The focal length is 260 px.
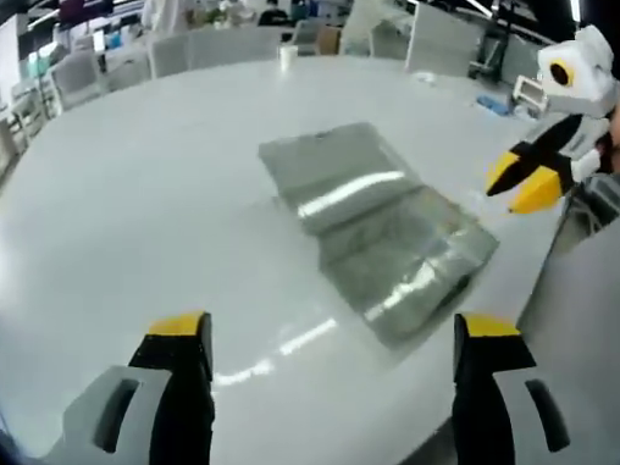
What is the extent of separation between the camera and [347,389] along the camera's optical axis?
17.9cm

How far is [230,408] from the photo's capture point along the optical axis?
6.38 inches

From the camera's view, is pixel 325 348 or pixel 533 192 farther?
pixel 325 348

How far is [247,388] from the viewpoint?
0.576ft

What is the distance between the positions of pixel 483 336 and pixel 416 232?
8.66 inches

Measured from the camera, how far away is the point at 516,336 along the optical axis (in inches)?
2.86

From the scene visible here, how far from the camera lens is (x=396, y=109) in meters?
0.589

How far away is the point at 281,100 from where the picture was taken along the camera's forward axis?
56.4 cm

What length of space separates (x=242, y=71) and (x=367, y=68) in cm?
53.3

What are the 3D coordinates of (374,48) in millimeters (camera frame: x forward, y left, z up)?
(1225, -370, 1090)

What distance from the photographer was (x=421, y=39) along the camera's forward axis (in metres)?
0.872

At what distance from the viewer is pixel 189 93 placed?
61.1 cm

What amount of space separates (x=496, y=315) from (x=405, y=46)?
5.631 feet

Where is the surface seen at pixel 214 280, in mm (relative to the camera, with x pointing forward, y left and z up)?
(241, 94, -48)

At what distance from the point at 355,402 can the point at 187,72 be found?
3.684 feet

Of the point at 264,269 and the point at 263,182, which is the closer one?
the point at 264,269

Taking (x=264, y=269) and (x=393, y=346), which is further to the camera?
(x=264, y=269)

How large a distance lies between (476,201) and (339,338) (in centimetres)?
30.6

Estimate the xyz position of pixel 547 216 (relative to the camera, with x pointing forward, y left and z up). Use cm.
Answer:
(33.6, -44.6, 1.5)

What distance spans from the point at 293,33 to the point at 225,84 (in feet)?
7.540

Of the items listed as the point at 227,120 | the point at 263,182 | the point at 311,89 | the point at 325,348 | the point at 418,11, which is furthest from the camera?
the point at 418,11

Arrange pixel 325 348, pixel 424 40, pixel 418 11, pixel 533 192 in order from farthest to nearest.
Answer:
pixel 424 40, pixel 418 11, pixel 325 348, pixel 533 192

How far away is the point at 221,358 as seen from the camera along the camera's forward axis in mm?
191
